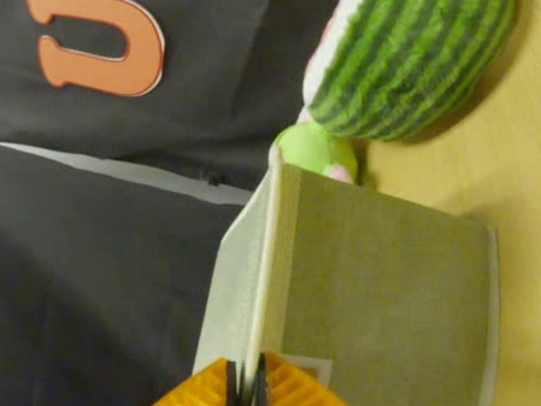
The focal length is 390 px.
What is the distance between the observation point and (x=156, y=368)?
0.881 meters

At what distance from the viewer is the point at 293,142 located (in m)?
0.503

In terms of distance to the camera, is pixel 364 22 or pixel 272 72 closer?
pixel 364 22

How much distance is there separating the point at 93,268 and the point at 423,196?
2.761 ft

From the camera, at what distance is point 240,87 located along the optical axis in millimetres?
713

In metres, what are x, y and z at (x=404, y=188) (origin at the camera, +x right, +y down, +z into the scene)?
(0.145, -0.017, 0.403)

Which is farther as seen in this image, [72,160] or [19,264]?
[72,160]

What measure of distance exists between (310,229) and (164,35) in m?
0.607

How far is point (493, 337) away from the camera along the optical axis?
8.29 inches

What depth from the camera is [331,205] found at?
0.595 feet

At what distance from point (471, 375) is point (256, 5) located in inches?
23.99

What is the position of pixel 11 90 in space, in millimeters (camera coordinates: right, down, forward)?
(-631, -318, 761)

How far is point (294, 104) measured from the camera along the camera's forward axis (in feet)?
2.415

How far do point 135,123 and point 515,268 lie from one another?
2.718ft

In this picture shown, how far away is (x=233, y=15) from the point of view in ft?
1.847

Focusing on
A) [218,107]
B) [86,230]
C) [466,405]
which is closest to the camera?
[466,405]

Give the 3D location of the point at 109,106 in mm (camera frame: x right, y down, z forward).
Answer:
(-368, -255, 812)

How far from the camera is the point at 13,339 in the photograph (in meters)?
0.773

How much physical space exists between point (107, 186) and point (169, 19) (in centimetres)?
57.7

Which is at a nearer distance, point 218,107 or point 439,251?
point 439,251

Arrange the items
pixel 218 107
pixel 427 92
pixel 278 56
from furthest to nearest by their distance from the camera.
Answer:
pixel 218 107 > pixel 278 56 > pixel 427 92

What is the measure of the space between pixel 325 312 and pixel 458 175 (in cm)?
23.3

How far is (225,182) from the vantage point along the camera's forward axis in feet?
3.530
